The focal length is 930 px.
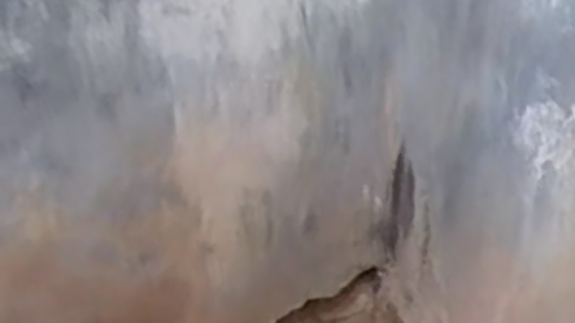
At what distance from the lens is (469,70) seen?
1.495 metres

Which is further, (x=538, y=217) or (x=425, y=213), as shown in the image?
(x=425, y=213)

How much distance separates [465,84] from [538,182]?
233mm

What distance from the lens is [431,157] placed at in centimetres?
163.5

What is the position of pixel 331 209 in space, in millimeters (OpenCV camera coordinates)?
(84, 91, 1760)

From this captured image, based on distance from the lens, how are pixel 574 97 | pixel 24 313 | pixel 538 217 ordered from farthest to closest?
1. pixel 24 313
2. pixel 538 217
3. pixel 574 97

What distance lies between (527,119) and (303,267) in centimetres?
59.3

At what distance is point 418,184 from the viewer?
5.564ft

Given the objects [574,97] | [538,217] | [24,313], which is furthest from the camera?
[24,313]

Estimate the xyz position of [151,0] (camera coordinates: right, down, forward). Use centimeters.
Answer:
(-22.8, -26.8, 156.5)

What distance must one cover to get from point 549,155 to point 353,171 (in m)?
0.524

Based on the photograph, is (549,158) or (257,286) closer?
(549,158)

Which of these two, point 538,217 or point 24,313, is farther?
point 24,313

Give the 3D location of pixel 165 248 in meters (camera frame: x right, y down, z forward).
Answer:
(-0.224, 0.160, 1.701)

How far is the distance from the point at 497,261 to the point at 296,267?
390 millimetres

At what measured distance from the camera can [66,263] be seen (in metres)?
1.601

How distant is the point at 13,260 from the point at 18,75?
0.329m

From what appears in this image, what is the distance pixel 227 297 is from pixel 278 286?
0.343 ft

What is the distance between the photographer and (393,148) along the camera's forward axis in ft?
5.631

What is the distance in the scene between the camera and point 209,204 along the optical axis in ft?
5.525

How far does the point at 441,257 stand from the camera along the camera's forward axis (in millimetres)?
1662

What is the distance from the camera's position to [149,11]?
5.204ft

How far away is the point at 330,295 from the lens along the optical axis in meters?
1.774
